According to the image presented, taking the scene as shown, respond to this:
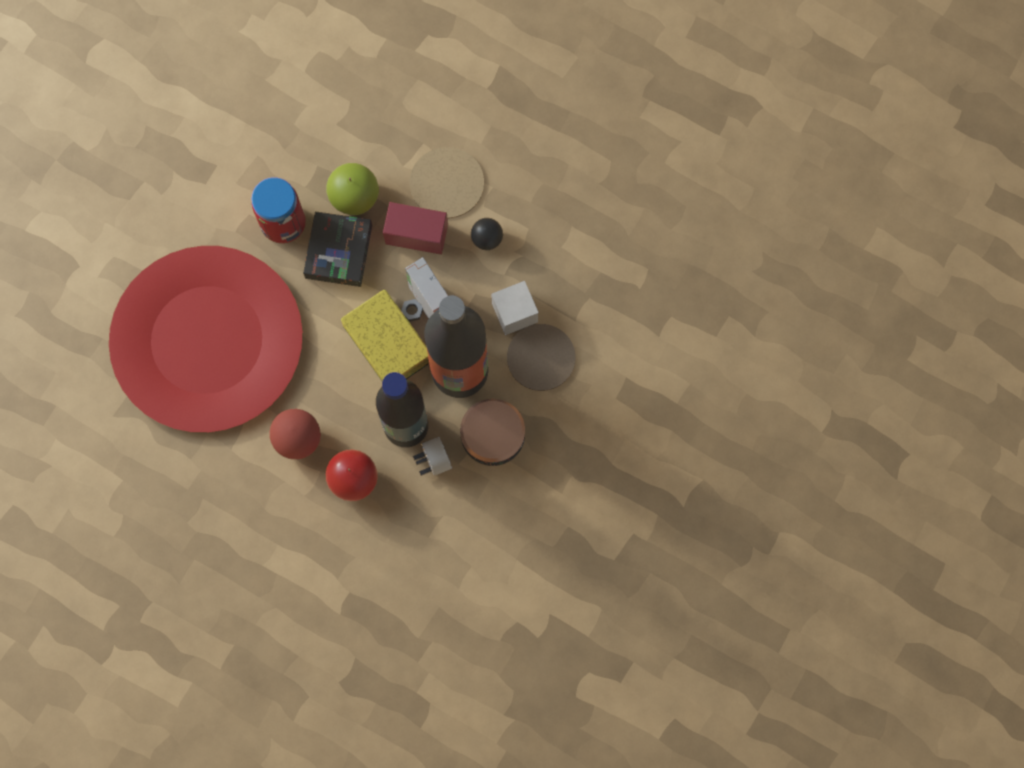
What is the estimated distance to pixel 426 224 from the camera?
2.46m

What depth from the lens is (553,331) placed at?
97.49 inches

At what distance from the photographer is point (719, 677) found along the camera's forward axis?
237.0 centimetres

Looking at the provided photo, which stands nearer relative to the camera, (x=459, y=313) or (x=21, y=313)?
(x=459, y=313)

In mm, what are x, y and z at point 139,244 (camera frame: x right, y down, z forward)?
(-506, -190, 2513)

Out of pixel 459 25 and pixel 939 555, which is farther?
pixel 459 25

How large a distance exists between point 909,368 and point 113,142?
3.694 feet

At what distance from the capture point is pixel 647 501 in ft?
7.96

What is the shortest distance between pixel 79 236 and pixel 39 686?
23.86 inches

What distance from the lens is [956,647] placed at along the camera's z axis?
7.800 feet

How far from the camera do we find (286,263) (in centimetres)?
250.5

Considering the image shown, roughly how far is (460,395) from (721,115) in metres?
0.54

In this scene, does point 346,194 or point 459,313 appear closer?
point 459,313

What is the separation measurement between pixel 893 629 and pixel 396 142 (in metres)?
0.93

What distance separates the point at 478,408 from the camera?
2.42 m

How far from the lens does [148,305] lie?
248.2 cm

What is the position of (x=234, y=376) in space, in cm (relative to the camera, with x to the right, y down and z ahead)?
(-37.0, -1.0, 246.4)
